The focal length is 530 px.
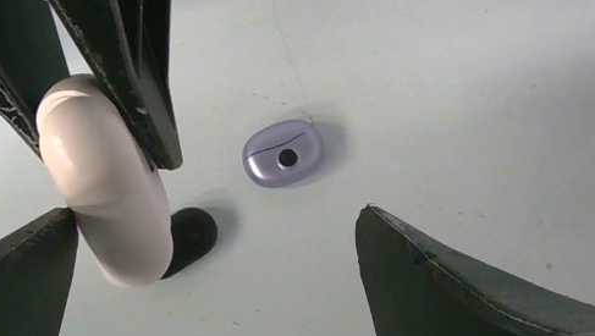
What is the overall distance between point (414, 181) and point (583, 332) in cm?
36.6

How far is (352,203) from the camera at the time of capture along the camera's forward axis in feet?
1.382

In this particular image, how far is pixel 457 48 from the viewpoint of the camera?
46.5cm

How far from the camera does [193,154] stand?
424 millimetres

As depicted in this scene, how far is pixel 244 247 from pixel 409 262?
0.303 meters

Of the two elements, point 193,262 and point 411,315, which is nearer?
point 411,315

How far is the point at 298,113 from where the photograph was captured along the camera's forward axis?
44.0 centimetres

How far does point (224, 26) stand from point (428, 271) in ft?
1.289

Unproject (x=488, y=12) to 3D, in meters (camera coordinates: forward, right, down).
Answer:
(0.476, 0.161, -0.133)

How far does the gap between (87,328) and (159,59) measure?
0.953 ft

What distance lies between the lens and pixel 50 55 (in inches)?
6.35

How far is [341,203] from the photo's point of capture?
42.1 cm

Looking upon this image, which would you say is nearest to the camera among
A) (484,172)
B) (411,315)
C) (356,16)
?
(411,315)

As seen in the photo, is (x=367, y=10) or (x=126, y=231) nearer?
(x=126, y=231)

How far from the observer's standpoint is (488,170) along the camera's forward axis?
1.430 ft

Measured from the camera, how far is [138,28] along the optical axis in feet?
0.475

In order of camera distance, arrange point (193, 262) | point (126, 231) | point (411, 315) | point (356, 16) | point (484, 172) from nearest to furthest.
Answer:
point (411, 315) < point (126, 231) < point (193, 262) < point (484, 172) < point (356, 16)

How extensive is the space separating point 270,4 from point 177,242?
227mm

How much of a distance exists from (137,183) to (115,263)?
26mm

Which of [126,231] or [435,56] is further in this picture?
[435,56]

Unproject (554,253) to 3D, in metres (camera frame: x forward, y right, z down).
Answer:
(0.421, 0.187, 0.063)

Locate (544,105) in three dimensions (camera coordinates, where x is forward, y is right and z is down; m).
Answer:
(0.454, 0.195, -0.050)

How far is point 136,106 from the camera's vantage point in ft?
0.474
